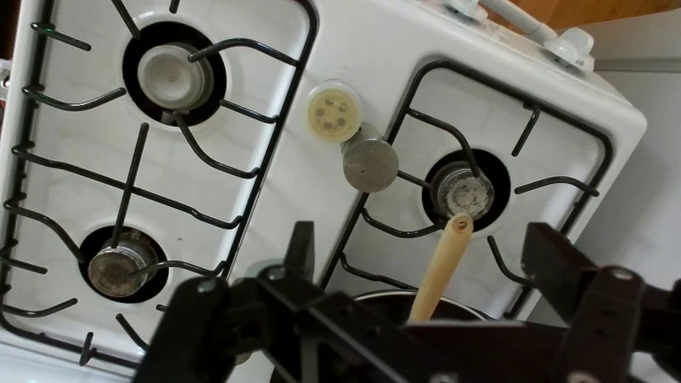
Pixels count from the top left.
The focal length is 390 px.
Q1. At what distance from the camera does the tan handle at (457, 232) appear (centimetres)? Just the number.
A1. 30.1

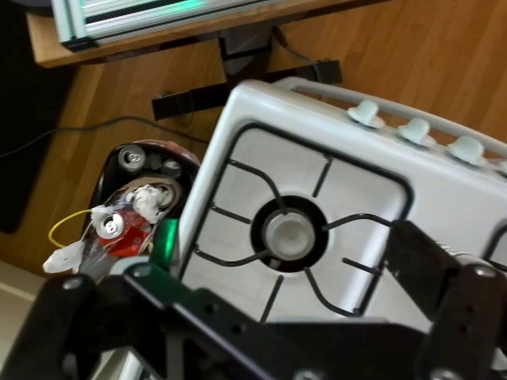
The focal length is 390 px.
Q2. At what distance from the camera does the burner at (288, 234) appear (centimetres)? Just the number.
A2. 48.6

